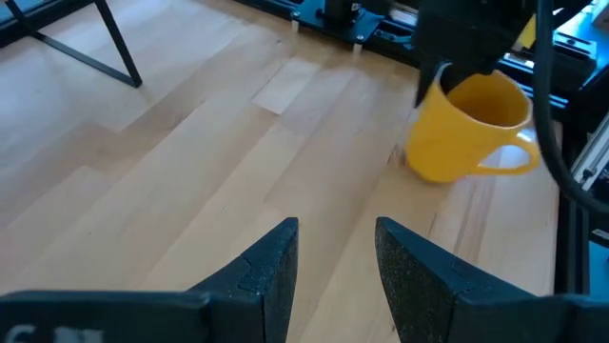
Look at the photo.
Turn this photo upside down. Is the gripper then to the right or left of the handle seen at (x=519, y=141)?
right
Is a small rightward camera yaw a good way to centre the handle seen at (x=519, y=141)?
yes
